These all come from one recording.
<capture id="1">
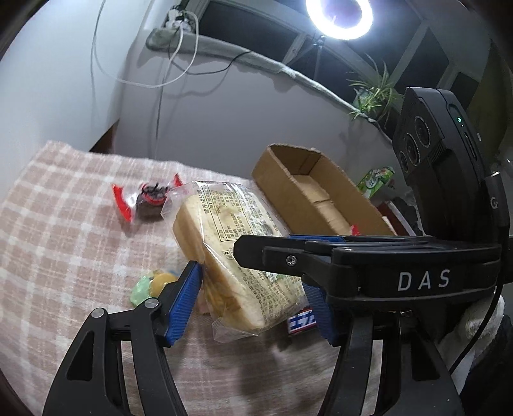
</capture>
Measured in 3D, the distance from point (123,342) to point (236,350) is 94 mm.
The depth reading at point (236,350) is 137 mm.
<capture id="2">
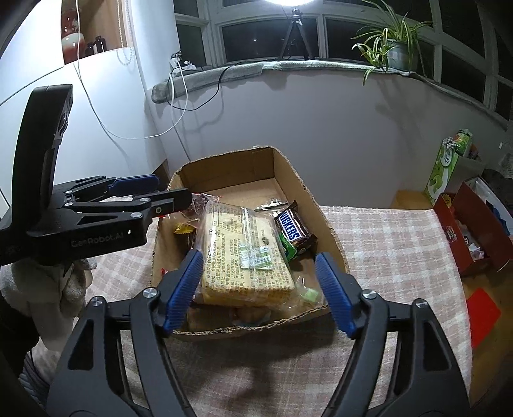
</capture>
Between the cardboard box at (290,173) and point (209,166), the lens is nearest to the cardboard box at (290,173).
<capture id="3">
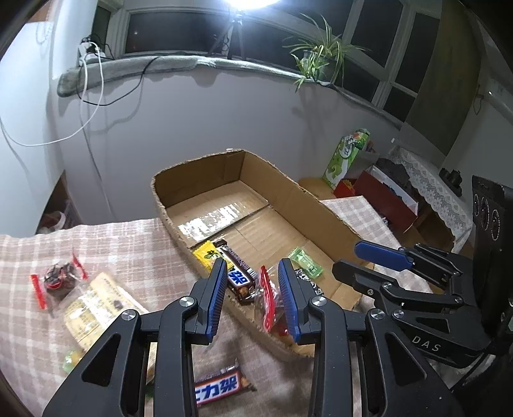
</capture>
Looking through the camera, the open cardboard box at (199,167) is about 266 mm away.
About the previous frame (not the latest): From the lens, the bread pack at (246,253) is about 173 mm away.
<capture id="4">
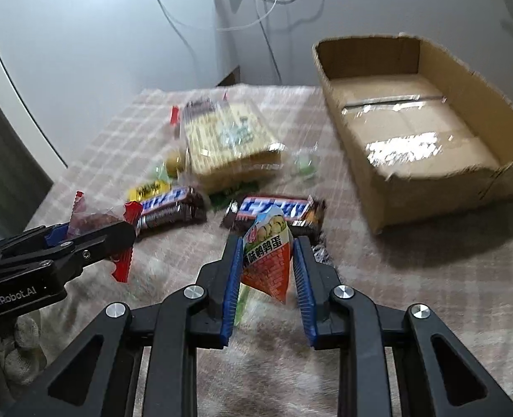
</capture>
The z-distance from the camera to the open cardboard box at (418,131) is 216 mm.
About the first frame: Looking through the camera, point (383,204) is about 759 mm away.
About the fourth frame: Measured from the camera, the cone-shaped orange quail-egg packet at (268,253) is 115 mm away.
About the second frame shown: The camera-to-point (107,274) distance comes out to 222 mm.
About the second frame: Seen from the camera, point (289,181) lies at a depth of 273 mm.
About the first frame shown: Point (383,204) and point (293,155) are 672 mm apart.
